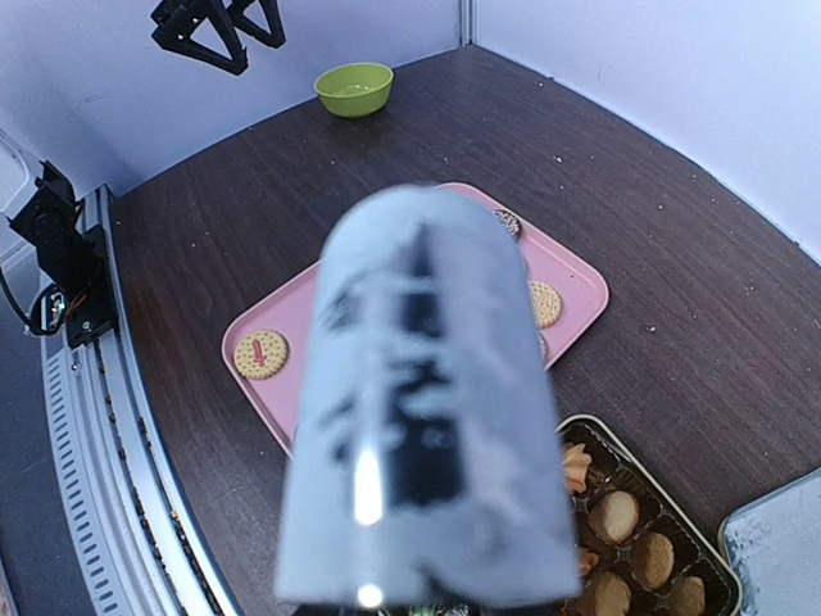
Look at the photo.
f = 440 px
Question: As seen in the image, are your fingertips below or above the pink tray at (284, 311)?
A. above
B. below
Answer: B.

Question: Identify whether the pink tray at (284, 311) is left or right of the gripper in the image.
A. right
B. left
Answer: B.

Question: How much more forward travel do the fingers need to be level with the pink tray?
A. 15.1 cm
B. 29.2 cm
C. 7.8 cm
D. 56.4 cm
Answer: B.

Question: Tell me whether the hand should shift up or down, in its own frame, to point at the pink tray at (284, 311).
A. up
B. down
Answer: B.

